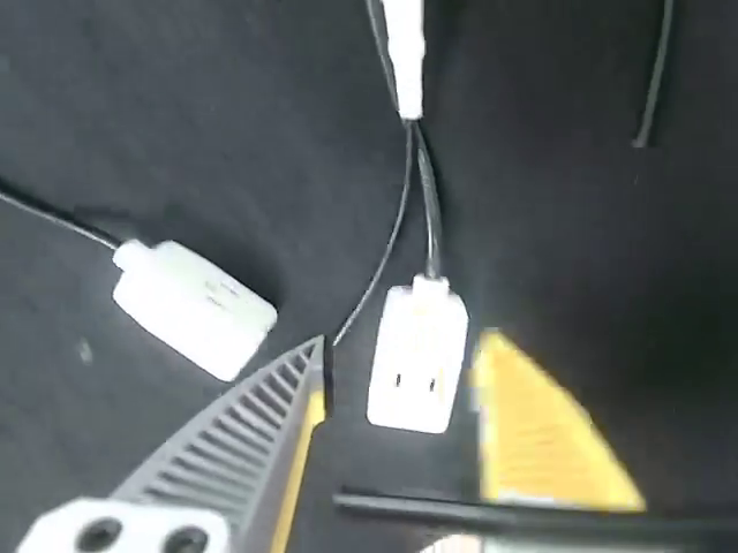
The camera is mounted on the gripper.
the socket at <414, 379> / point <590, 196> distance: 85 mm
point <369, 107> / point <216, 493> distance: 127 mm
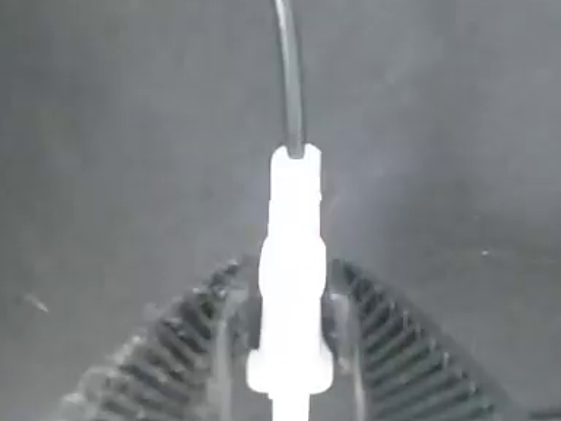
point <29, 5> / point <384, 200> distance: 90 mm
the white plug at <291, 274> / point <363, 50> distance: 57 mm
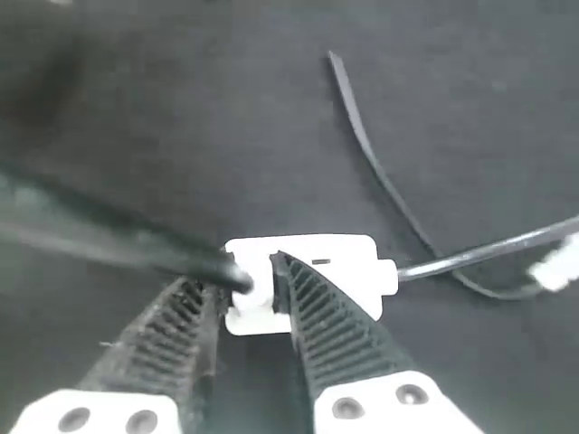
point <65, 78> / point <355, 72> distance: 101 mm
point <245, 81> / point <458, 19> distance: 83 mm
